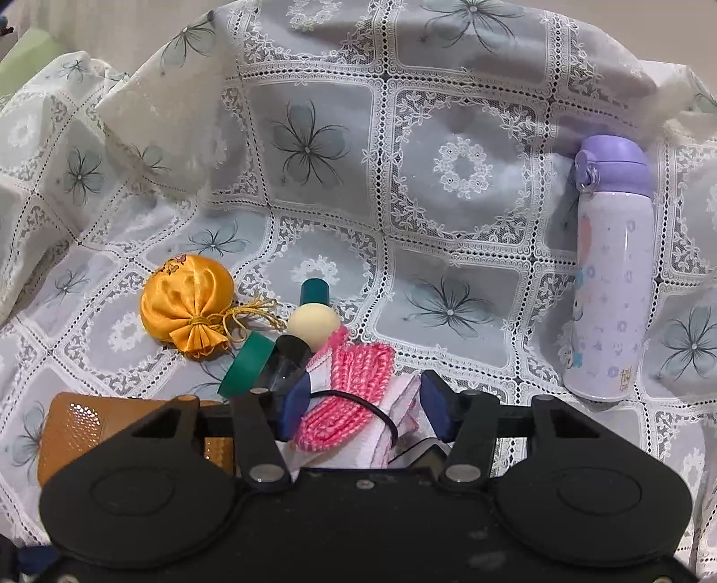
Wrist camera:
**Question:** Looking at this photo, what's the depth of the lilac bottle at <614, 278>?
A. 84 millimeters
B. 39 millimeters
C. 18 millimeters
D. 180 millimeters
**Answer:** D. 180 millimeters

**Question:** nearer the camera? the green tape roll at <247, 366> or the cream ball at <314, 323>
A. the green tape roll
B. the cream ball
**Answer:** A. the green tape roll

**Question:** Depth estimate for the orange satin pouch at <188, 310>, please.
A. 60 millimeters
B. 32 millimeters
C. 113 millimeters
D. 214 millimeters
**Answer:** D. 214 millimeters

